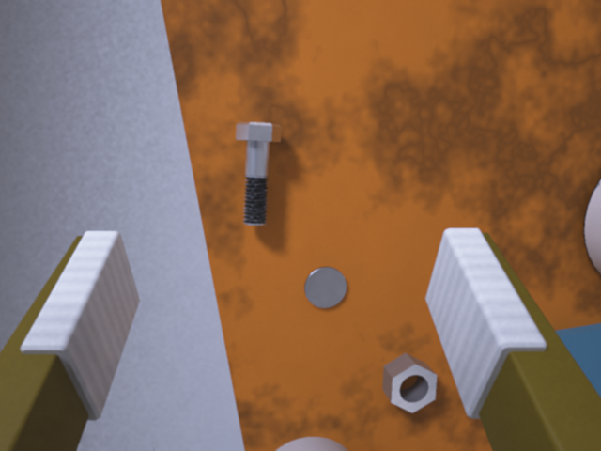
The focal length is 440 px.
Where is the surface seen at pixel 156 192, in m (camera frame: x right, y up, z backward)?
(-0.072, 0.017, -0.217)

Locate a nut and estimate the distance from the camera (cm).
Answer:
(417, 390), 25.7 cm

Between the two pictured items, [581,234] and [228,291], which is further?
[581,234]

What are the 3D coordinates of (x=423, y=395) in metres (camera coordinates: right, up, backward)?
(0.068, -0.095, -0.251)

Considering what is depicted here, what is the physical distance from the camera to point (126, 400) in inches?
9.20

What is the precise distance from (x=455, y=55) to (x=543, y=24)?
0.164ft

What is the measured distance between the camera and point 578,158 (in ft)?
0.835

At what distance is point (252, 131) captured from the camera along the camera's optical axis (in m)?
0.201

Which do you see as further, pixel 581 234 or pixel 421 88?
pixel 581 234

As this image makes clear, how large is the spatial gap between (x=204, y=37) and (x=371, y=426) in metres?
0.232

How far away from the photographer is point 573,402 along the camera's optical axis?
6.3 centimetres

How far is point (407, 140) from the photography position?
0.235 meters

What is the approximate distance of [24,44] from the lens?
0.195 metres

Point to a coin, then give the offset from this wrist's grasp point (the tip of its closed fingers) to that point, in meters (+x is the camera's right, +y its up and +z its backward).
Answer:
(325, 287), offset (0.017, -0.024, -0.142)

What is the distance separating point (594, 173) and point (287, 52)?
0.609 ft

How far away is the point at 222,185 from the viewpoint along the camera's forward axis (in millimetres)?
222

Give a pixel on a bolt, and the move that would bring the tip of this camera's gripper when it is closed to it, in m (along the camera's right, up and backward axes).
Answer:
[256,167], offset (-0.017, 0.036, -0.111)

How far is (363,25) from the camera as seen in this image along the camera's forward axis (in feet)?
0.722

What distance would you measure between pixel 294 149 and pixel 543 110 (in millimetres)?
138

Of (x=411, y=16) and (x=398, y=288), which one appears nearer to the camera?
(x=411, y=16)
